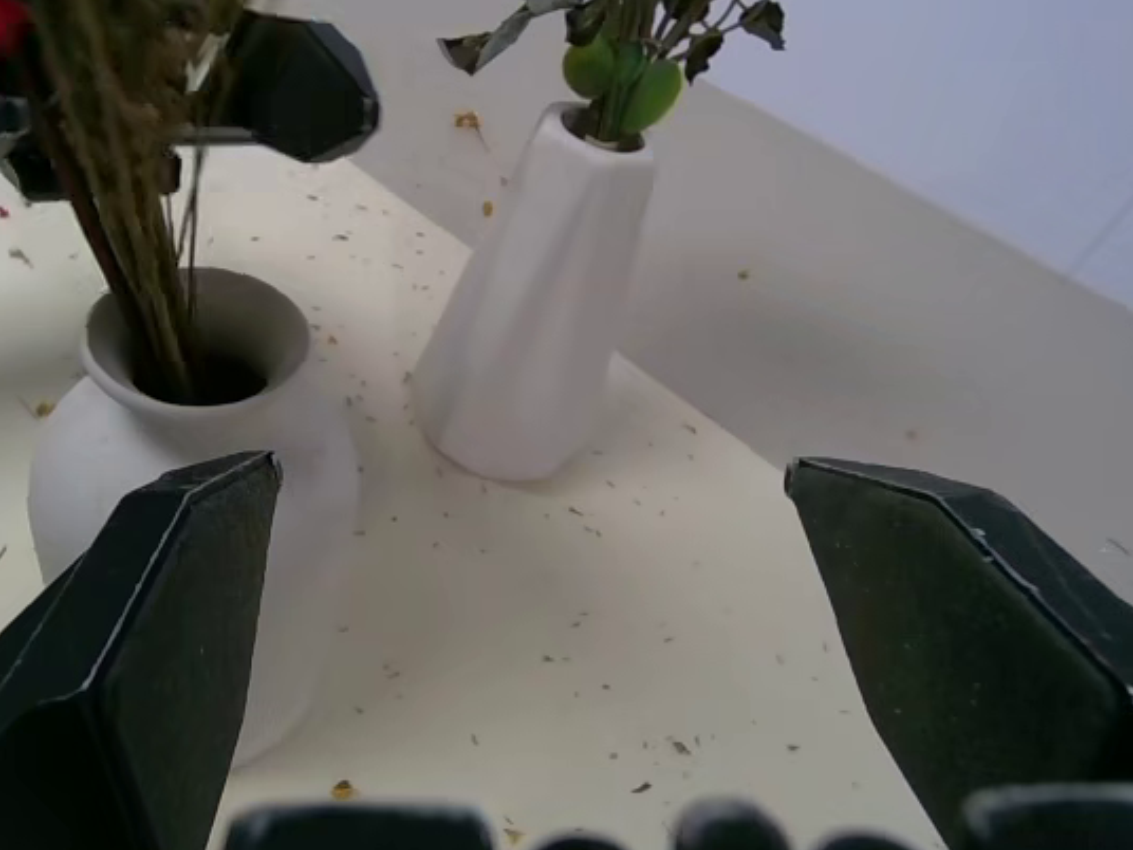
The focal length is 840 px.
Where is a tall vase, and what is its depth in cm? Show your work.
Location: (510, 375)
Opposite edges: (470, 262), (616, 333)
Apparent size = sqrt((616 - 470)**2 + (333 - 262)**2) = 162 px
Physical size ~ 5.9 cm
Distance from the camera = focal length * physical size / apparent size = 840 * 5.9 / 162 = 30.6 cm
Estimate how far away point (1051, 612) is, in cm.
6.3
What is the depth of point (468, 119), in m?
0.555
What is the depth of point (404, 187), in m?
0.478
